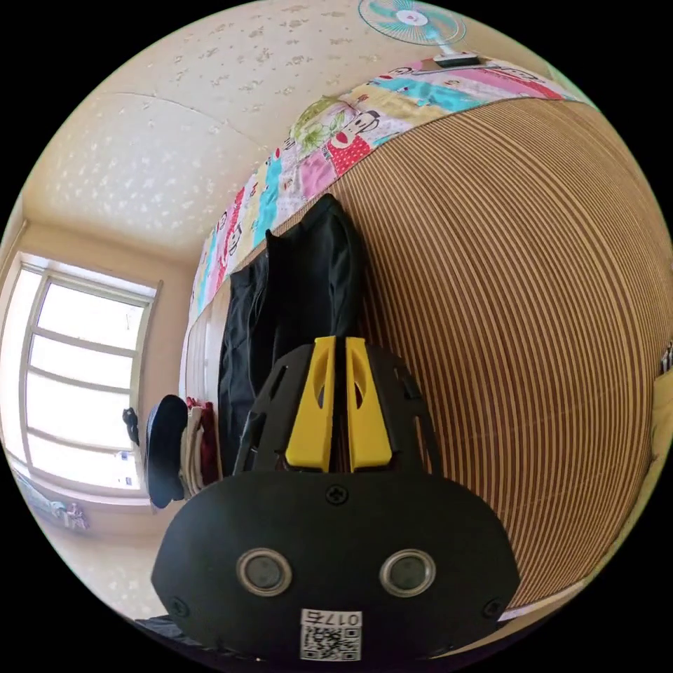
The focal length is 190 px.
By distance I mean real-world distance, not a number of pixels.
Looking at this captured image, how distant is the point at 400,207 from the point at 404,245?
7.1 cm

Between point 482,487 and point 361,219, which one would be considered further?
point 361,219

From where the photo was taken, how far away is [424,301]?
0.20m

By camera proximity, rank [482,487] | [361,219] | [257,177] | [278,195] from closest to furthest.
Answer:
[482,487] < [361,219] < [278,195] < [257,177]

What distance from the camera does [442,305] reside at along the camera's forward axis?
0.19 m

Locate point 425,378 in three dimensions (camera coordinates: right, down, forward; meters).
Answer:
(0.092, 0.036, 0.187)

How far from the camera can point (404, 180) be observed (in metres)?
0.23

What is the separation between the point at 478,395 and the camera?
0.500ft

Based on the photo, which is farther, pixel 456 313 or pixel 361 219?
pixel 361 219

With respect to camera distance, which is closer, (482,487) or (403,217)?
(482,487)

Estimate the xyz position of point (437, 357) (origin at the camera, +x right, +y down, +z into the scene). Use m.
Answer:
(0.103, 0.014, 0.183)

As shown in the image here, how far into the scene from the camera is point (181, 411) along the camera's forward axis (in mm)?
430

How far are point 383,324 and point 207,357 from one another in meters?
0.67

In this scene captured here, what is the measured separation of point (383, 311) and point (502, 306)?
5.24 inches

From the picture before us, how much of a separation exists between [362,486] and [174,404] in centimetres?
60.0

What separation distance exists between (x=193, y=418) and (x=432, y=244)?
2.160ft

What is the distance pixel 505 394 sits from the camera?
0.14 meters

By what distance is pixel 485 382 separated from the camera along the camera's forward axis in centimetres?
15.0

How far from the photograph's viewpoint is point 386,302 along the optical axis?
229 mm

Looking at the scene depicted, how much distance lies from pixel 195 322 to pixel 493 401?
1118 millimetres

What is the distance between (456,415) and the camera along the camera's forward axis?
0.16 m

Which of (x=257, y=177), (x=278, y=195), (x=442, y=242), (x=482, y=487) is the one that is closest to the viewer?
(x=482, y=487)

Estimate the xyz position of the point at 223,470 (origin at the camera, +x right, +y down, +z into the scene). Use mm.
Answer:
(-318, 356, 430)
